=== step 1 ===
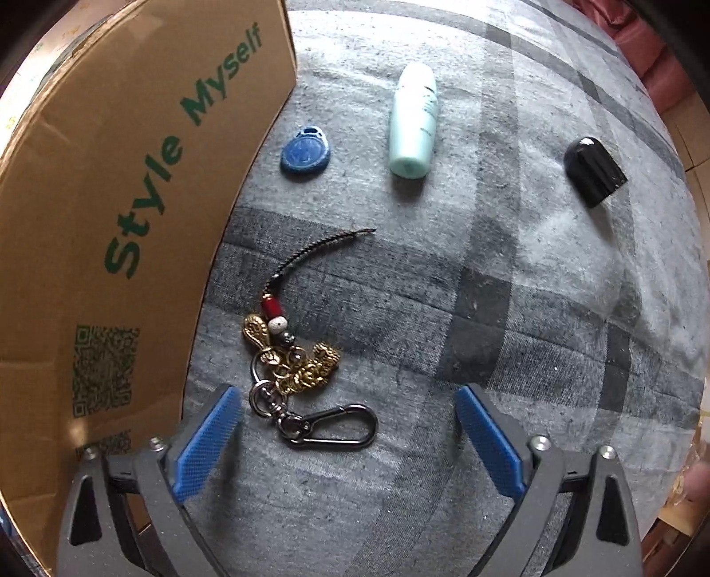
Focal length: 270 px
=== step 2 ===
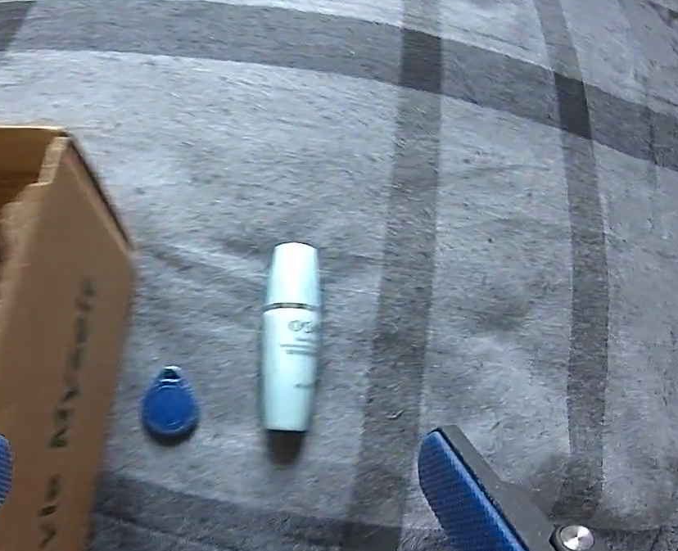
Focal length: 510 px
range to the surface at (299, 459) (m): 0.22
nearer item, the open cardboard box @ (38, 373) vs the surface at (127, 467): open cardboard box @ (38, 373)
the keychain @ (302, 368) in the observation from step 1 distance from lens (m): 0.12
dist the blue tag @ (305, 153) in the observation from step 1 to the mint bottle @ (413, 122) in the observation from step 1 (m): 0.06
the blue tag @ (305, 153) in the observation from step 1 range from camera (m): 0.12
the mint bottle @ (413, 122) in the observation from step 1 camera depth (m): 0.11
